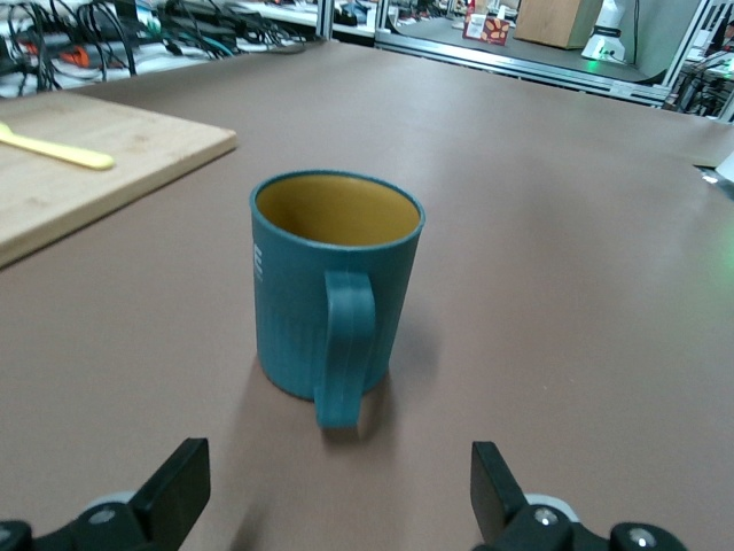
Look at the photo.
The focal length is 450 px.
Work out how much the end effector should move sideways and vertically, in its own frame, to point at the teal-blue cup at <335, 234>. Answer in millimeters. left: 9 millimeters, up: 80 millimeters
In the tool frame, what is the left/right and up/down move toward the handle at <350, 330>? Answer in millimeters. right: 3 millimeters, up: 43 millimeters
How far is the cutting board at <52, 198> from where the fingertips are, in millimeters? 306 millimeters
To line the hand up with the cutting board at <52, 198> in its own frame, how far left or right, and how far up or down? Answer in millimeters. left: 227 millimeters, up: 109 millimeters
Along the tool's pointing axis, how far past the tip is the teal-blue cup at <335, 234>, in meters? 0.089 meters
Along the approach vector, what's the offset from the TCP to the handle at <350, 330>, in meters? 0.009 meters
